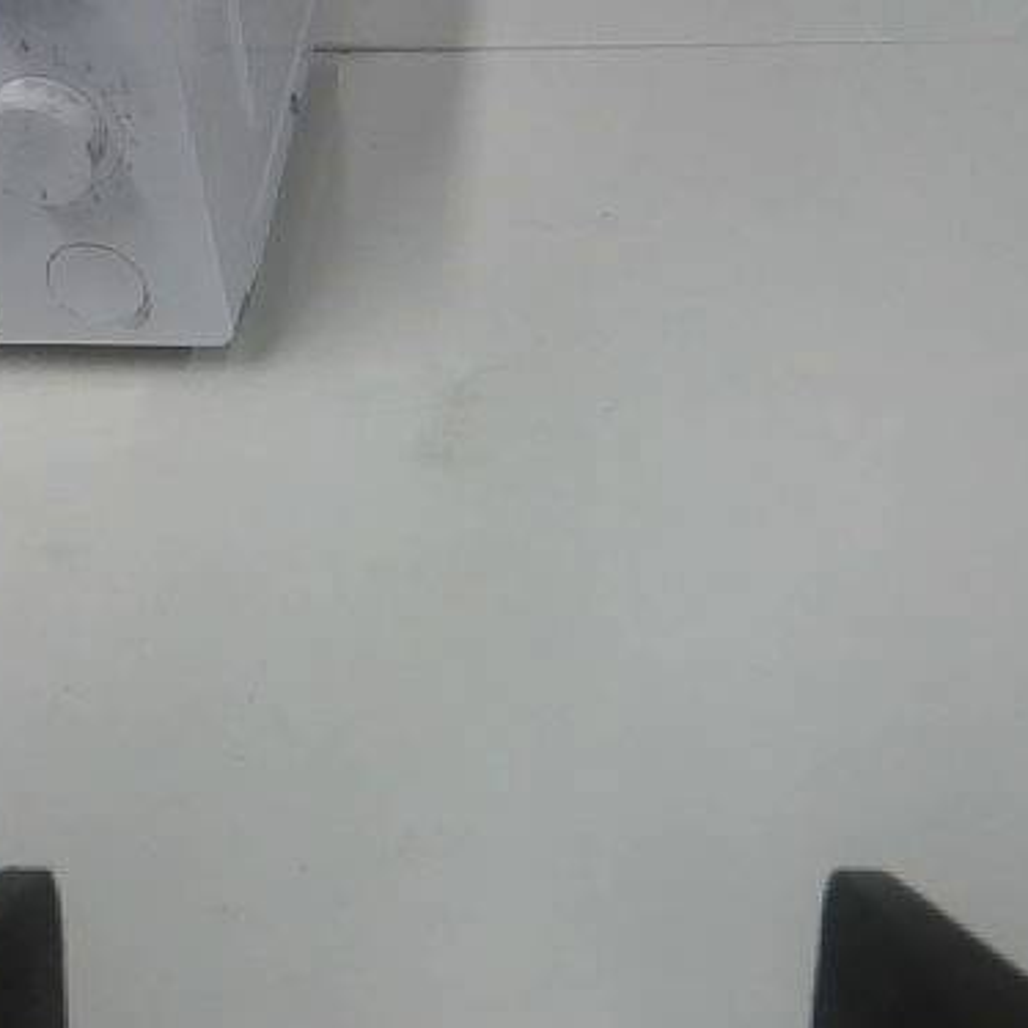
1. How wide is the round button at column 97, row 281 from the gripper's point of view? I need it in cm. Reply in plain English.
To fit around the round button at column 97, row 281, the fingers should spread 4 cm.
